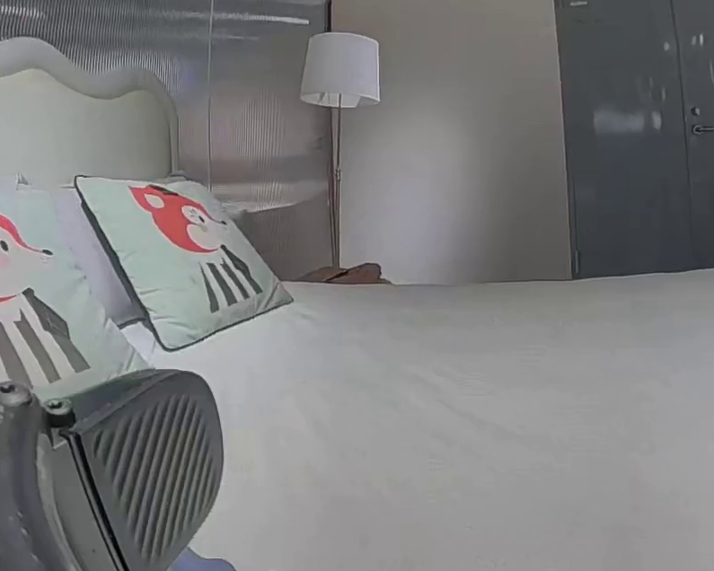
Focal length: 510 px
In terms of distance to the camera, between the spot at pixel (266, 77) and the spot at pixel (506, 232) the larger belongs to the spot at pixel (506, 232).
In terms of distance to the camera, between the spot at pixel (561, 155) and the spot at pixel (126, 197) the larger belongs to the spot at pixel (561, 155).
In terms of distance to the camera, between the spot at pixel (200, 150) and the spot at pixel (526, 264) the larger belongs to the spot at pixel (526, 264).
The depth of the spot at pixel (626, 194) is 250 cm.
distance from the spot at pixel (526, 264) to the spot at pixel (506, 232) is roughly 21 cm
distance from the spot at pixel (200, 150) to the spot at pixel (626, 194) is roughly 217 cm
